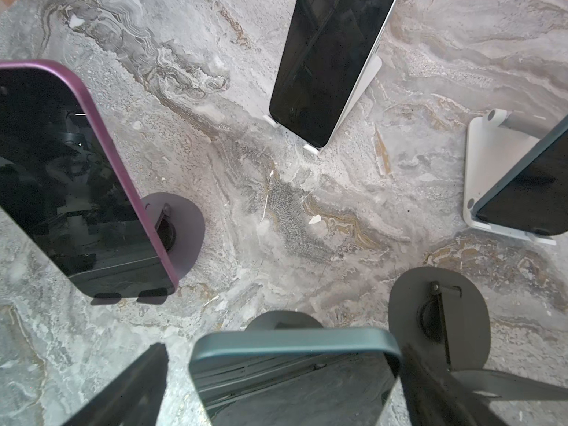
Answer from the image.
Suppose you tipped the photo onto its side so its top edge faced right. Which of the teal phone at pixel (303, 384) or the purple phone at pixel (30, 141) would sit nearer the right edge? the purple phone
Which direction, right or left from the camera's perspective, does the teal phone at pixel (303, 384) travel if someone pushes it directly toward the purple phone at pixel (30, 141)? left
After rotating the image 180 degrees, does the teal phone at pixel (303, 384) appear to the left of the purple phone at pixel (30, 141)? yes
